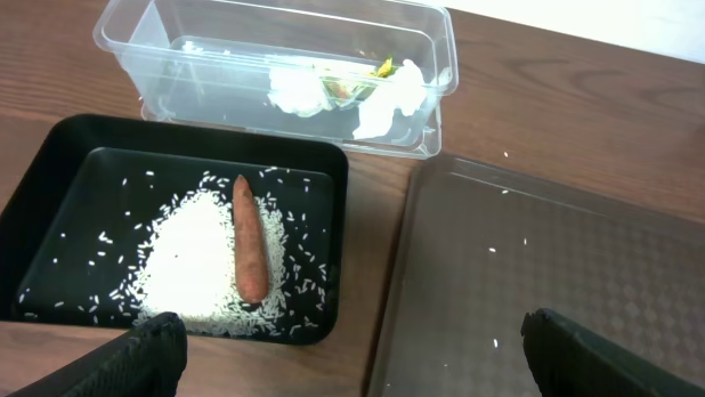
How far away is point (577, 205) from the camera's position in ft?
1.338

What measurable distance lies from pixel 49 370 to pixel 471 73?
539 mm

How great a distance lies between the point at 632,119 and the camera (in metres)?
0.494

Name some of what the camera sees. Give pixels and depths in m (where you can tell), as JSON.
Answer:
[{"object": "orange carrot", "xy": [249, 246], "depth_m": 0.314}, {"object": "yellow-green wrapper scrap", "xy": [381, 69]}, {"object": "black tray", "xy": [69, 186], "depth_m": 0.343}]

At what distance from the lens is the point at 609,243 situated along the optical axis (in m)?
0.389

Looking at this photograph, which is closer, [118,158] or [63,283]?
[63,283]

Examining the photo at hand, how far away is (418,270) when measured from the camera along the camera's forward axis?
349 millimetres

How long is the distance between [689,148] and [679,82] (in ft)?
0.433

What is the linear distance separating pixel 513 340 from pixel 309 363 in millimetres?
181

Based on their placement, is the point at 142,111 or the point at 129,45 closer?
the point at 129,45

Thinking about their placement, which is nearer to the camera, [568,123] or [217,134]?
[217,134]

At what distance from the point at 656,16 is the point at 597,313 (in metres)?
0.459

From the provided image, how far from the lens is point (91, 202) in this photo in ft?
1.117

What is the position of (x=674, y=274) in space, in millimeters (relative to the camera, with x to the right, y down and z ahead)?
(336, 79, 381)

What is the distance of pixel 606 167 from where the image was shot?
0.447 metres

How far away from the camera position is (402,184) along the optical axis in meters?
0.398

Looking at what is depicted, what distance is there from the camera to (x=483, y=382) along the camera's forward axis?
0.308m

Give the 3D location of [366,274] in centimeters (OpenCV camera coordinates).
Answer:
(1.3, 7.0, 34.5)
